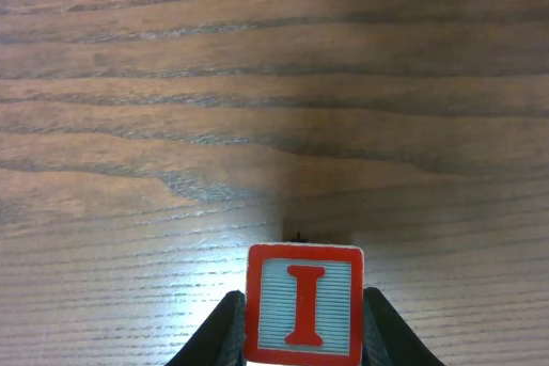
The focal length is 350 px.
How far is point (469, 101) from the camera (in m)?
0.121
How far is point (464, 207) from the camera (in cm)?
12.4
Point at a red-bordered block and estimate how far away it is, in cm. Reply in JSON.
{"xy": [306, 276], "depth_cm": 8.4}
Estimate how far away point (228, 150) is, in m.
0.129
